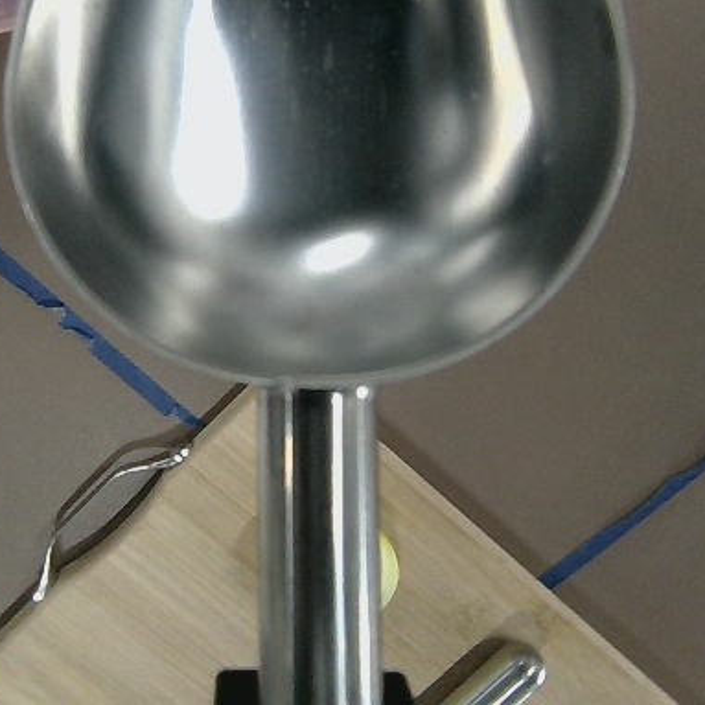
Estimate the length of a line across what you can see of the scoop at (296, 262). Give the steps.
Real size ≈ 8.5 cm
Edge pixels: (59, 262), (577, 262)
Size in pixels = 577 − 59 = 518 px
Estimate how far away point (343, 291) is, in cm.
12.3
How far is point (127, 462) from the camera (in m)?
0.418
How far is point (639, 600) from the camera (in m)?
0.424
